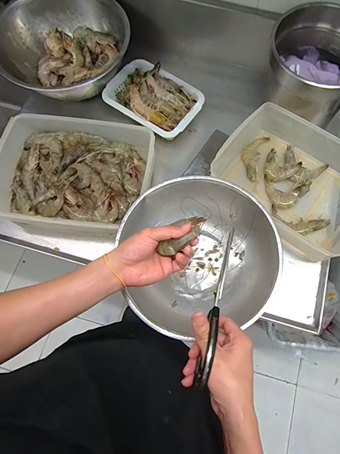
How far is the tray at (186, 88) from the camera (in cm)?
71.1
